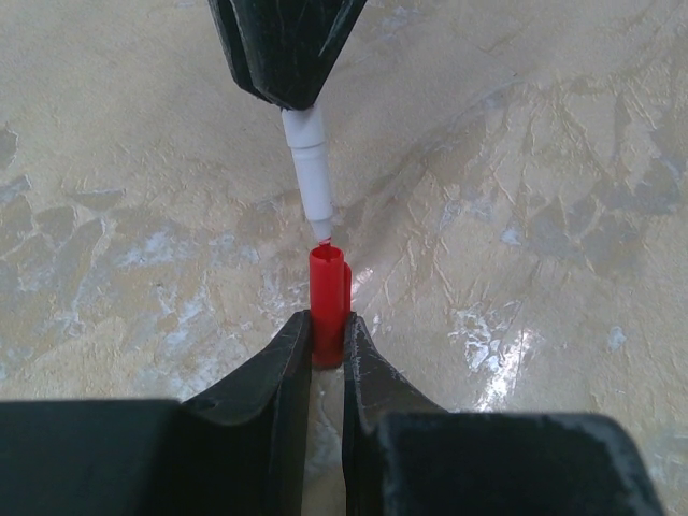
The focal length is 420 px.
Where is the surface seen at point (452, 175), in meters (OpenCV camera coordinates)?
(0.044, -0.037, 0.181)

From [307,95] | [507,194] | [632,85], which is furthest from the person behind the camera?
[632,85]

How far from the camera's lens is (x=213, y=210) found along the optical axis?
0.572ft

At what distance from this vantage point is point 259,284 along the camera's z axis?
0.163 m

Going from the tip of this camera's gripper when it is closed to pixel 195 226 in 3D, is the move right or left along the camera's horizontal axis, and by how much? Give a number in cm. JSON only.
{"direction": "left", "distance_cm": 5.6}

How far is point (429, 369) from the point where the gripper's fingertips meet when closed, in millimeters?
39

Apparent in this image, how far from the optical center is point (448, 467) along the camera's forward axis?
32 mm

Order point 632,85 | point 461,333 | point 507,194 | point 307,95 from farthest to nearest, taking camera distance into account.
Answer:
point 632,85, point 507,194, point 461,333, point 307,95

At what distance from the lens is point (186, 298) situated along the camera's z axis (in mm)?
160

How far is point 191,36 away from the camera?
211 millimetres

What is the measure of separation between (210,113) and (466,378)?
6.27 inches

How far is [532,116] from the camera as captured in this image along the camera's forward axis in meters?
0.193

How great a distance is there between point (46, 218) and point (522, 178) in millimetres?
202

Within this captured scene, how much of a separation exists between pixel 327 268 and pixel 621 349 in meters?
0.115

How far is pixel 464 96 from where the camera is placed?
0.646ft

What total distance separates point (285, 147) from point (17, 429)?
166mm

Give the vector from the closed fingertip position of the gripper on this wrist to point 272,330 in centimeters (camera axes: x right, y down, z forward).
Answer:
(-2.1, 0.1, 0.8)

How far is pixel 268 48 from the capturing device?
84 mm

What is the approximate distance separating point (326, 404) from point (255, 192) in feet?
0.298

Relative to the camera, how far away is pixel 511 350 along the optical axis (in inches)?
6.05

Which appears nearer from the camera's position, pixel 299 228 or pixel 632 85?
pixel 299 228

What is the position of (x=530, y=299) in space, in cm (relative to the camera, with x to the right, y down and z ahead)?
(6.9, 1.5, 16.1)

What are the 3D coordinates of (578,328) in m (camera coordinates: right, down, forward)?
(0.086, 0.025, 0.157)

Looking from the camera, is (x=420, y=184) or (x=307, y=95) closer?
(x=307, y=95)

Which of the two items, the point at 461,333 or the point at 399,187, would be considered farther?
the point at 399,187

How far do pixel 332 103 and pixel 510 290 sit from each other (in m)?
0.115

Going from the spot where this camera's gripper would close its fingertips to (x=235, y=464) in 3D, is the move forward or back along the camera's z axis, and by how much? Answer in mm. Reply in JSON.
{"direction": "back", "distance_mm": 86}
